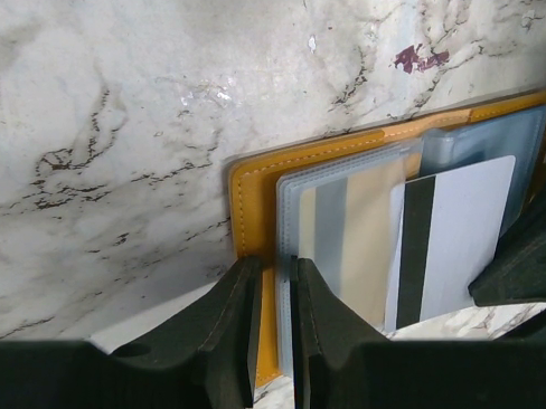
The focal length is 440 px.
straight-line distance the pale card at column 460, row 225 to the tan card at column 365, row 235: 1.8 in
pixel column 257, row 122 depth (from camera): 5.2 in
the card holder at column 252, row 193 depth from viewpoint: 5.5 in
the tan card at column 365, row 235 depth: 6.4 in
